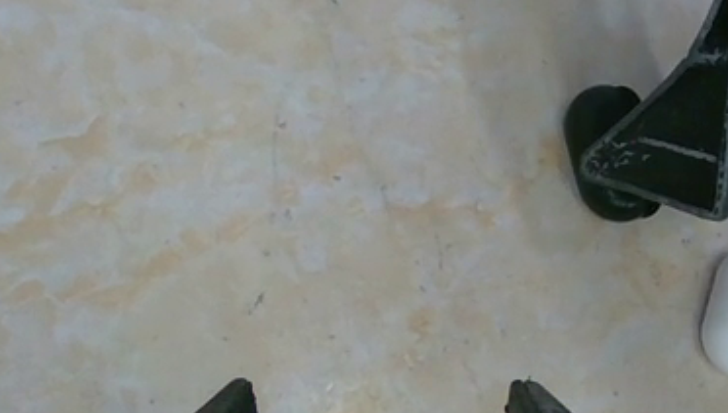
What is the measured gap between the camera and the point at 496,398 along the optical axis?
369 millimetres

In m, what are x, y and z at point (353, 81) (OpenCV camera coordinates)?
(-0.005, -0.055, 0.388)

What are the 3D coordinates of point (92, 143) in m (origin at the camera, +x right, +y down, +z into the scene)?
(-0.106, -0.024, 0.337)

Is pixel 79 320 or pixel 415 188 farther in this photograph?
pixel 415 188

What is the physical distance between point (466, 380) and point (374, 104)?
13.0 centimetres

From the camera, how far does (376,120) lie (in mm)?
386

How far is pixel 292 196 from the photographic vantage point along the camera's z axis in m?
0.36

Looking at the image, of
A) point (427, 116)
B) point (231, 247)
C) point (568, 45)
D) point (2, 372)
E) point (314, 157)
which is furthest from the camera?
point (568, 45)

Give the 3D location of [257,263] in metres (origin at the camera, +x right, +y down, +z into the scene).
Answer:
(-0.044, 0.024, 0.347)

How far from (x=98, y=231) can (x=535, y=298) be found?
0.639ft

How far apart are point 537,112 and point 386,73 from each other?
80 millimetres

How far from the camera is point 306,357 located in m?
0.34

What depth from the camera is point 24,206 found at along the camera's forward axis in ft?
1.05

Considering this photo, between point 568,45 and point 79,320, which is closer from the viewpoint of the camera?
point 79,320

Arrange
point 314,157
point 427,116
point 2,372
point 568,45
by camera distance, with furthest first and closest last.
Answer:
point 568,45
point 427,116
point 314,157
point 2,372

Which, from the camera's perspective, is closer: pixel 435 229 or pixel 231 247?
pixel 231 247

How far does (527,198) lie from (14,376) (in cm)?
23.7

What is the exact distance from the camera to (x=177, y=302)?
331mm

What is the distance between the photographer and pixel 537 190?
40.8cm

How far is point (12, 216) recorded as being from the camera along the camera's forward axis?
31.8cm

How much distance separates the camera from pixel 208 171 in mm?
351

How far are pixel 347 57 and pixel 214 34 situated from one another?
60mm

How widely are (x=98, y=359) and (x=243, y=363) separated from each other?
5.5 centimetres
